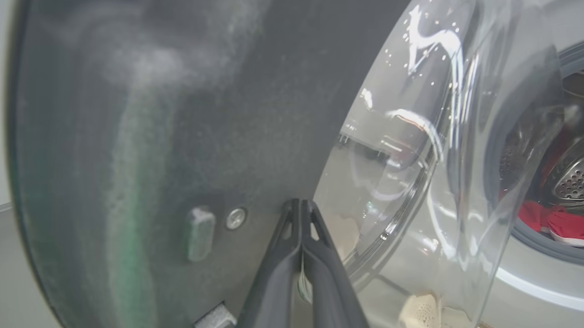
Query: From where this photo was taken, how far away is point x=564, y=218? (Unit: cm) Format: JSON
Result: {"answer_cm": 34.8}
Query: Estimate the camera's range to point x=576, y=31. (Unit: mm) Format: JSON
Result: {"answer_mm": 258}
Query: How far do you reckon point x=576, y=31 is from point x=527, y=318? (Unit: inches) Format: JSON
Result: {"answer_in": 16.7}
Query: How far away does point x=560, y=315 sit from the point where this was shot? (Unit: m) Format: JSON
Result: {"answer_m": 0.352}
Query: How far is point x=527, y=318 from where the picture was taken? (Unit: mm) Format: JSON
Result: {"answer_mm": 386}
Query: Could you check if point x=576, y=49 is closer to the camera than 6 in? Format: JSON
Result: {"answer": false}
